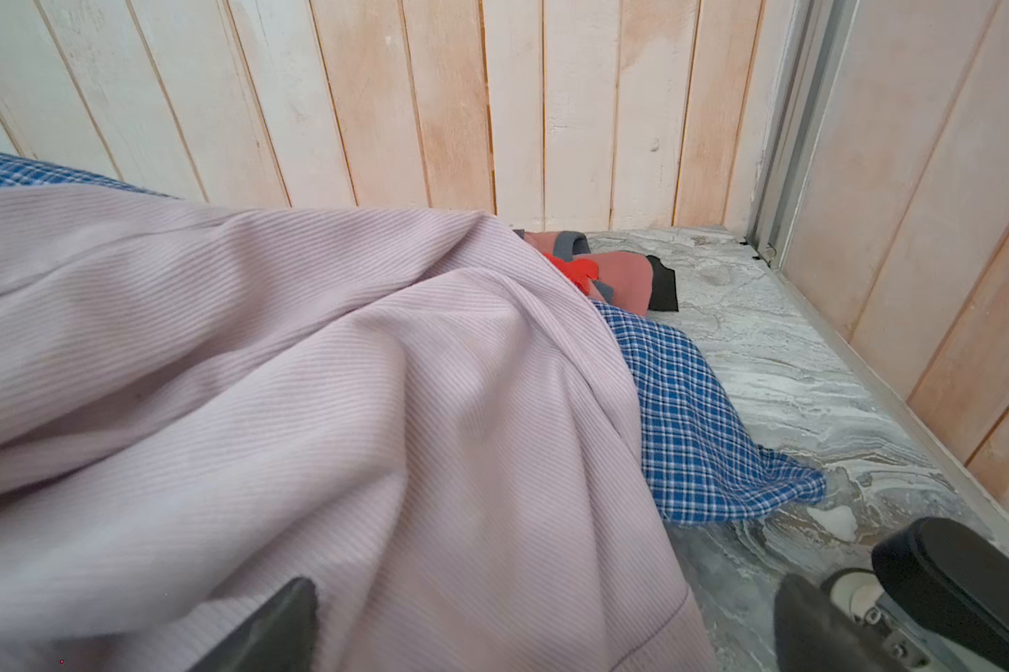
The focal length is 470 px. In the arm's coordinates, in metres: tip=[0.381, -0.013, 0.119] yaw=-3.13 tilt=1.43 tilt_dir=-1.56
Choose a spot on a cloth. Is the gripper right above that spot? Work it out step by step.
Cloth: pixel (718, 477)
Where the gripper would land: below the picture
Error right in the picture ≈ 0.074 m
Error up in the picture ≈ 0.083 m
Picture right, in the arm's axes = (cos(yaw), sin(yaw)) = (cos(-3.13), sin(-3.13)) = (-1.000, -0.012)
Picture up, in the arm's axes = (-sin(yaw), cos(yaw)) = (0.012, -1.000)
Move = error right · picture right + error up · picture up = 0.074 · (-1.000, -0.012) + 0.083 · (0.012, -1.000) = (-0.073, -0.084) m
New position = tip + move = (0.381, -0.013) + (-0.073, -0.084) = (0.308, -0.097) m
Distance to move = √((-0.073)² + (-0.084)²) = 0.111 m
Lined up (within 0.02 m)? 0.111 ≥ 0.02, so no
